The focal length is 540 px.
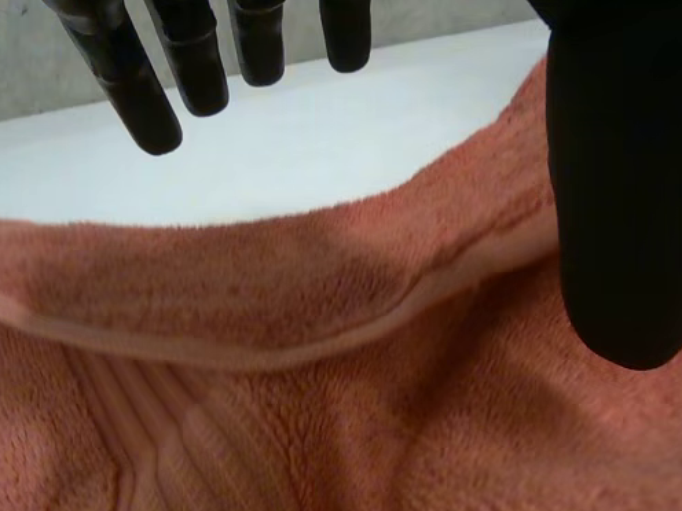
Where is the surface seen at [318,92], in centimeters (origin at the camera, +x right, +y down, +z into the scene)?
(-2.2, -16.3, 54.0)

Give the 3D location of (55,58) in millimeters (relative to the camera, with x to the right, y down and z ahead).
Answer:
(-303, -210, 581)

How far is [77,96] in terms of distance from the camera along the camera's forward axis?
0.602m

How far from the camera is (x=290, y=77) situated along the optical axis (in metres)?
0.592

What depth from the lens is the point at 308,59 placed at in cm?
69.2

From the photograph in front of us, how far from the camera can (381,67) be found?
0.609 m

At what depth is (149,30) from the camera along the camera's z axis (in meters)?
0.605

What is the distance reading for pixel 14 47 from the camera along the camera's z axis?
56.2 cm

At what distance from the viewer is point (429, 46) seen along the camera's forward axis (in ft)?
2.320

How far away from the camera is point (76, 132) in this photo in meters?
0.509

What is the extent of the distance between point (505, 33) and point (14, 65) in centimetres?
61.4

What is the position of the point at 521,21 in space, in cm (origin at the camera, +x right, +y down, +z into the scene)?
(27.5, -35.6, 80.5)

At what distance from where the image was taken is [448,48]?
2.291 feet
